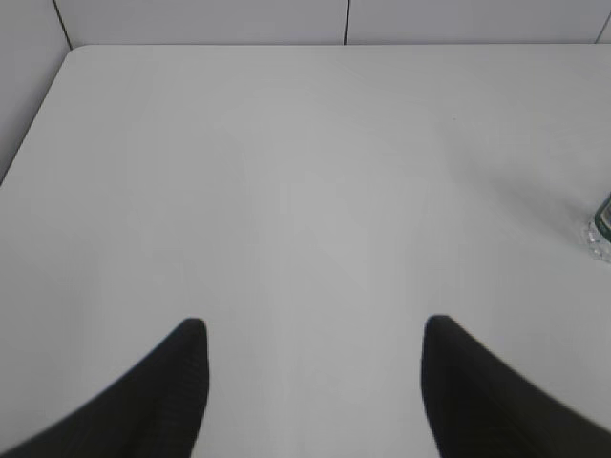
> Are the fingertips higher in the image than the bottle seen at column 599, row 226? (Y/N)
N.
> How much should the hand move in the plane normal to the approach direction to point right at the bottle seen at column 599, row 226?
To center the bottle seen at column 599, row 226 on the tool axis, the gripper moves 27.2cm right and 9.6cm down.
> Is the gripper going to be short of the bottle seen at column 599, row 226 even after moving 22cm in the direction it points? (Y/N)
Y
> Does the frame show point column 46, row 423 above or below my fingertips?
In the frame, point column 46, row 423 is below the fingertips.
